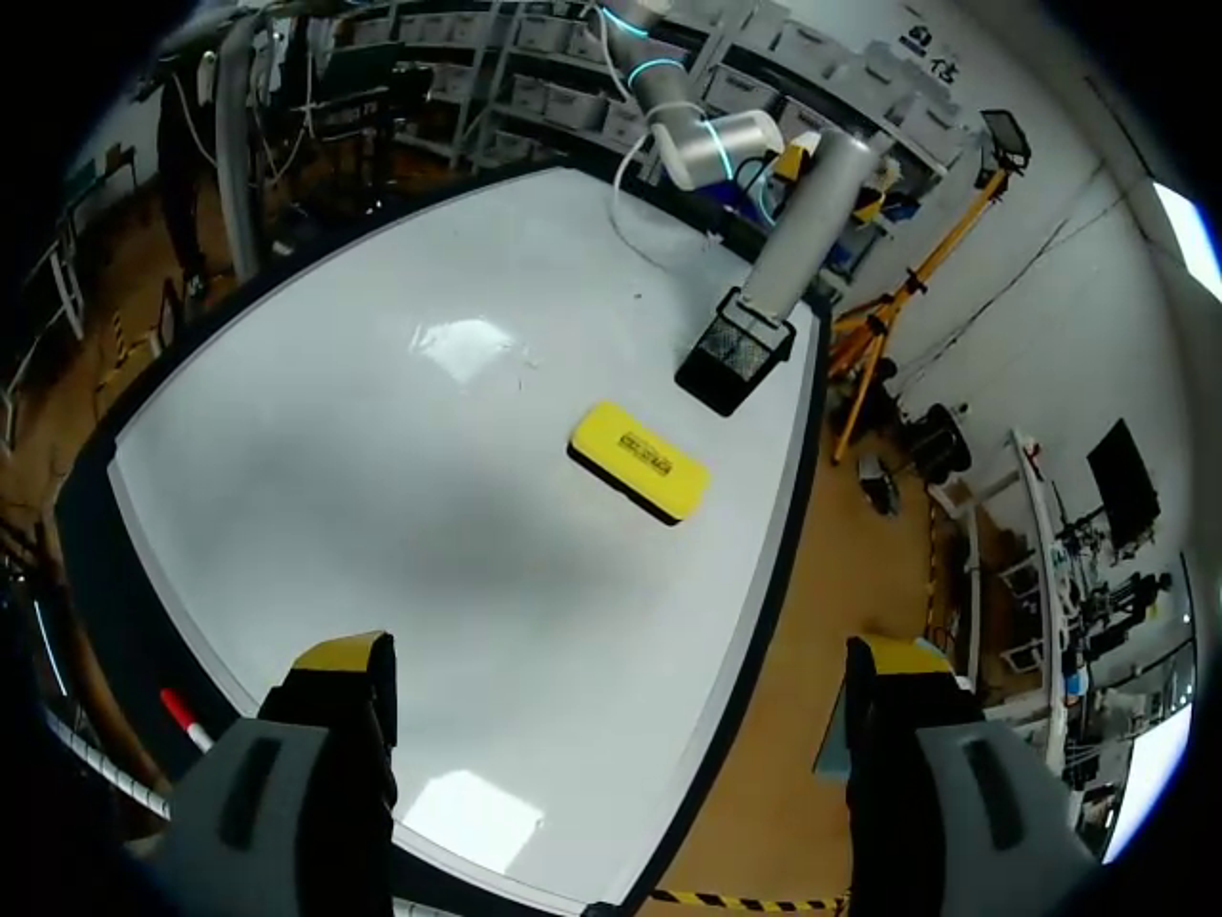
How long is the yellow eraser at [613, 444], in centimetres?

It's about 11.1 centimetres long.

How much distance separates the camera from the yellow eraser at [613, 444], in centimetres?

About 30.9 centimetres.

